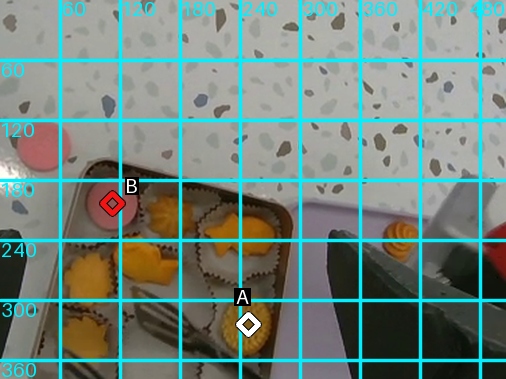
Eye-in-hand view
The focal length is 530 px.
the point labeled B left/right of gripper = left
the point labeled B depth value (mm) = 442
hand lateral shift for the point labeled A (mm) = right: 47
